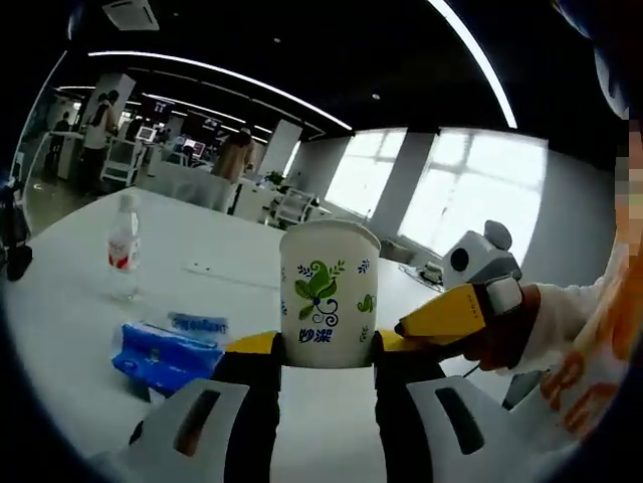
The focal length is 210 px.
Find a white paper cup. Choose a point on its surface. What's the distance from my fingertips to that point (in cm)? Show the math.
Where the fingertips would meet: pixel (323, 321), depth ≈ 12.4 cm
White paper cup: pixel (328, 290), depth ≈ 9.4 cm
Ahead = object depth - fingertip depth = 9.4 - 12.4 = -3.0 cm
Right of the fingertips ≈ 0.3 cm
Down from the fingertips ≈ -2.7 cm
Distance = sqrt(ahead^2 + right^2 + down^2) = sqrt((-3.0)^2 + 0.3^2 + (-2.7)^2) = 4.0 cm
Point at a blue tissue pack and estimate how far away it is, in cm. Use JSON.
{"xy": [161, 352], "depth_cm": 16.0}
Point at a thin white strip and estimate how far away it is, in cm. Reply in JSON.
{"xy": [226, 275], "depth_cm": 47.1}
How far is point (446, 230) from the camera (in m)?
2.343
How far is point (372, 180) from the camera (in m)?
3.701
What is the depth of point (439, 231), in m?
2.424
